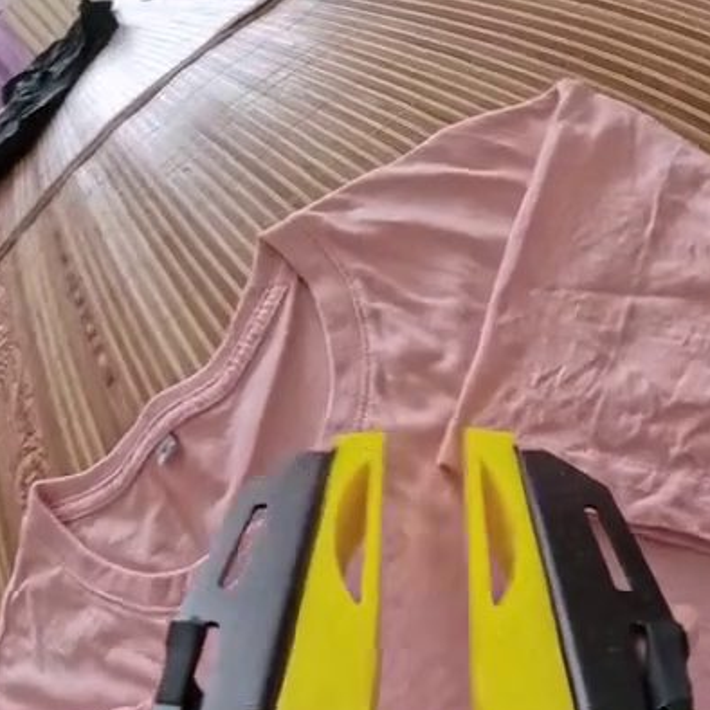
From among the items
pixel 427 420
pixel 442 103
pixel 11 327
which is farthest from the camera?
pixel 11 327

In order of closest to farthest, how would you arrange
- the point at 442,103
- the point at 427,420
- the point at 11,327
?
the point at 427,420 < the point at 442,103 < the point at 11,327

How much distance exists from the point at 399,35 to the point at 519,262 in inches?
16.92

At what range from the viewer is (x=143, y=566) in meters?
0.411

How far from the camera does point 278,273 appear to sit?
48.2 centimetres

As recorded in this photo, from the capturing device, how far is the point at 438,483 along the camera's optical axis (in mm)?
332

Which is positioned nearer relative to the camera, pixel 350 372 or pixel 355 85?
pixel 350 372

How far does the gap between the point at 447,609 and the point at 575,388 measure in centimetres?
16.8

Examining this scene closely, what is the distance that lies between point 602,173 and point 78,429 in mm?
585

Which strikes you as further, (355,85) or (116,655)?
(355,85)

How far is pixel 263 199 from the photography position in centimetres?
55.7

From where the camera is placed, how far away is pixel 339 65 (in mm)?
627

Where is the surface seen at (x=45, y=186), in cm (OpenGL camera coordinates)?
(-62.7, 35.4, -92.2)

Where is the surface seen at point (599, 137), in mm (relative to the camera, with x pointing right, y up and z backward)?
(197, 189, -379)

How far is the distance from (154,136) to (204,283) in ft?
1.303

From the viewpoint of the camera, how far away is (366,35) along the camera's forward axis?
63.9 centimetres

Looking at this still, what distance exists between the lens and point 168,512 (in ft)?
1.380

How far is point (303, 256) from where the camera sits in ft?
1.539

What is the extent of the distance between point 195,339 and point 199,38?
0.760m

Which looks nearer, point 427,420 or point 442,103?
point 427,420

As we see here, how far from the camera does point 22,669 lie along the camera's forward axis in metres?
0.438

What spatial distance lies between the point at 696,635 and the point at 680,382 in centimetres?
15.8

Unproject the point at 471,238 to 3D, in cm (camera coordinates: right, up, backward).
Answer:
(9.1, 9.5, -39.8)
